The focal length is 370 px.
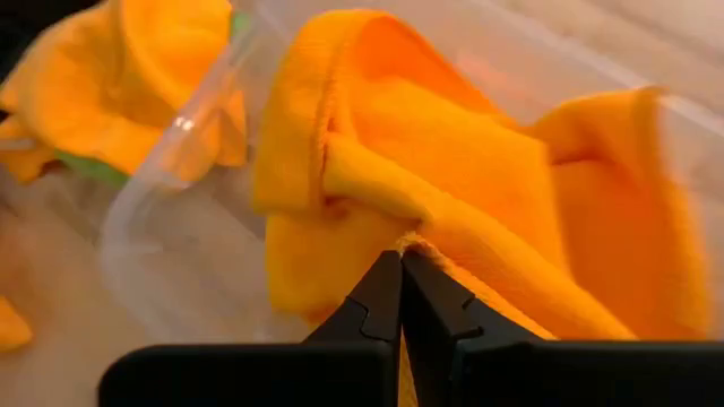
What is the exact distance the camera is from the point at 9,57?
1.096 feet

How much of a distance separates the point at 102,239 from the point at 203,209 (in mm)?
101

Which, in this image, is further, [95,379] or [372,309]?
[95,379]

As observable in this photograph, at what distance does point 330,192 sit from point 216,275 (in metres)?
0.21

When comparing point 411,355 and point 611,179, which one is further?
point 611,179

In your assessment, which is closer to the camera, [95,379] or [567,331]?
[567,331]

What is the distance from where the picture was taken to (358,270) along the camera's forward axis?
13.6cm

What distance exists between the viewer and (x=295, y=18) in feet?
1.06

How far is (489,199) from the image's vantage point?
14.3 centimetres

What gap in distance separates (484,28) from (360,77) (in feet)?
0.64

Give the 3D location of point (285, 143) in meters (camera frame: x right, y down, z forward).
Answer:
(-0.032, -0.023, 0.140)

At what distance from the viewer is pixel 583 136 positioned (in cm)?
16.6

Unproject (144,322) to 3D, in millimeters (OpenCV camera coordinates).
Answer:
(-191, 101, 309)

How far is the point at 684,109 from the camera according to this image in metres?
0.26

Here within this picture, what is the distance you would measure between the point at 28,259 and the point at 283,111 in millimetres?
352

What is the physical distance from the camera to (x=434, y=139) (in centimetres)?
15.0

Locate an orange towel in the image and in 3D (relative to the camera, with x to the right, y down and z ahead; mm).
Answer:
(453, 170), at (33, -13, 146)

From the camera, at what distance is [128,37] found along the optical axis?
0.27m
